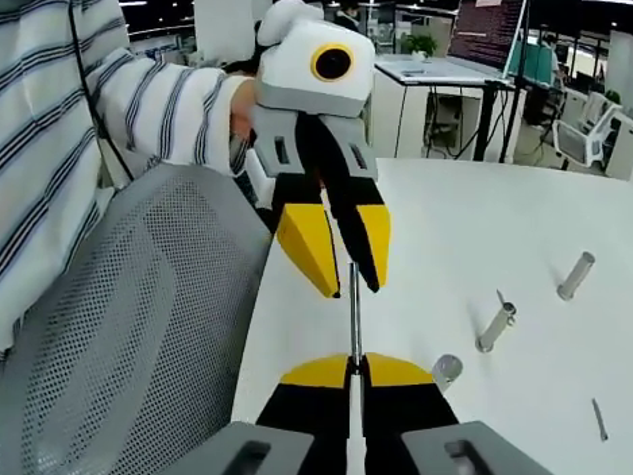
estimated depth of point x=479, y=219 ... 37.8 cm.
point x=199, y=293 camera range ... 27.2 cm.
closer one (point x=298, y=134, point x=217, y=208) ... Point x=298, y=134.
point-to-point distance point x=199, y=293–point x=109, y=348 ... 11.4 cm.
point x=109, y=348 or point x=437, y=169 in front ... Point x=109, y=348.
